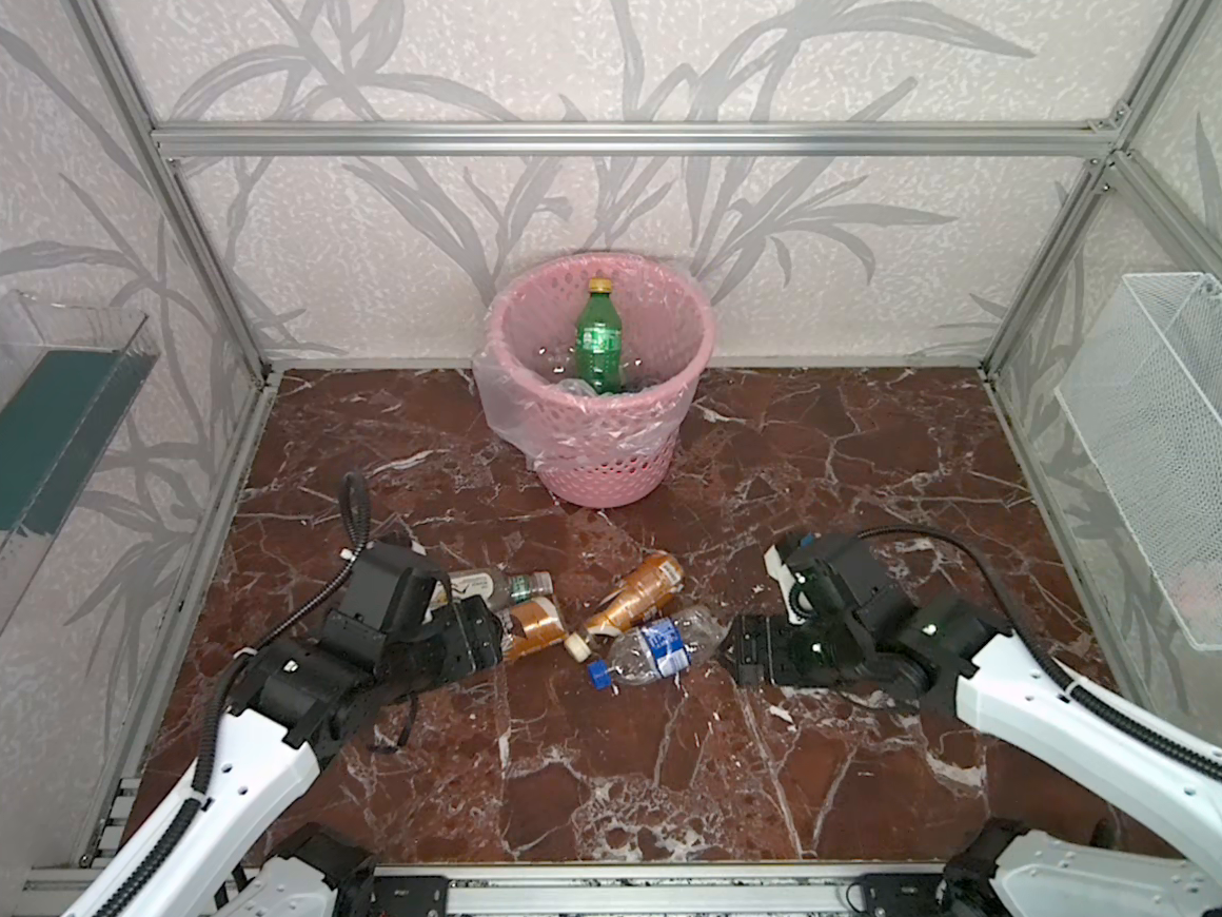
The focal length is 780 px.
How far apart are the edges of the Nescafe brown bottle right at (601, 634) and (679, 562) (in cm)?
12.5
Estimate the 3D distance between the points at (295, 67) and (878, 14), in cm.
68.0
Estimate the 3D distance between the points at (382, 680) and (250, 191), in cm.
76.3
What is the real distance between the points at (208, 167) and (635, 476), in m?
0.692
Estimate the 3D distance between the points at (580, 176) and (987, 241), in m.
0.599
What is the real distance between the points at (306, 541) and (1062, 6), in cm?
112.2
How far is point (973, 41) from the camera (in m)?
0.905
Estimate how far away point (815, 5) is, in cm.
87.7
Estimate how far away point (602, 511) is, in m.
1.058
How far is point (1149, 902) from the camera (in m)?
0.515
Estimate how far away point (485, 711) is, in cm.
88.5
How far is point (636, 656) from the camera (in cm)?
90.6
